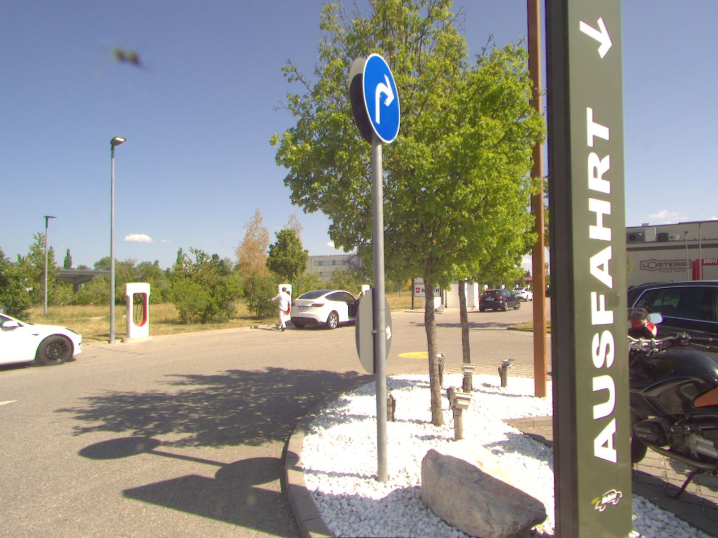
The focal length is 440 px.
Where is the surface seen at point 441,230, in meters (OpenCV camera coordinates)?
(0.75, -0.33, 4.00)

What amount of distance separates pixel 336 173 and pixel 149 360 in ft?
26.7

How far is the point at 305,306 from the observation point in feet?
60.1

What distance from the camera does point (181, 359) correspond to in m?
10.4

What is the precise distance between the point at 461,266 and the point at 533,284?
166 cm

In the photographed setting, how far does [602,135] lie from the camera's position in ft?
7.21

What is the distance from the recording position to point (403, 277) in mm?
4483

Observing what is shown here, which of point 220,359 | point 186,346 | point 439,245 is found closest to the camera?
point 439,245

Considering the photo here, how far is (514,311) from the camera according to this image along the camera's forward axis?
92.1ft

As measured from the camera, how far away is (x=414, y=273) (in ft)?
13.6

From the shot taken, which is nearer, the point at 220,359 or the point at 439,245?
the point at 439,245

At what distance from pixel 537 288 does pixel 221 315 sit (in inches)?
663

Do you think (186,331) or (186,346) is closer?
(186,346)

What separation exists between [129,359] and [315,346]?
15.0 ft

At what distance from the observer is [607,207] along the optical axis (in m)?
2.19

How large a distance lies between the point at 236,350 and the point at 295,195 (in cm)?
848

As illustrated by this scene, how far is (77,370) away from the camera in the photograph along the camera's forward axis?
358 inches

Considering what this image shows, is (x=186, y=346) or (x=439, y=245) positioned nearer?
(x=439, y=245)

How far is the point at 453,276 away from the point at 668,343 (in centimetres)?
186

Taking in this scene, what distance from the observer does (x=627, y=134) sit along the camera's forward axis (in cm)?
230

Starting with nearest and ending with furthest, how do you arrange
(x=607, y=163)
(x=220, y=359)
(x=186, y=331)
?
(x=607, y=163)
(x=220, y=359)
(x=186, y=331)

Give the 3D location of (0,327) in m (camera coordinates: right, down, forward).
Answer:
(-7.52, 1.19, 9.35)

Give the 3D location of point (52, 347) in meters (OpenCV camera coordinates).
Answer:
(-6.96, 1.71, 10.08)
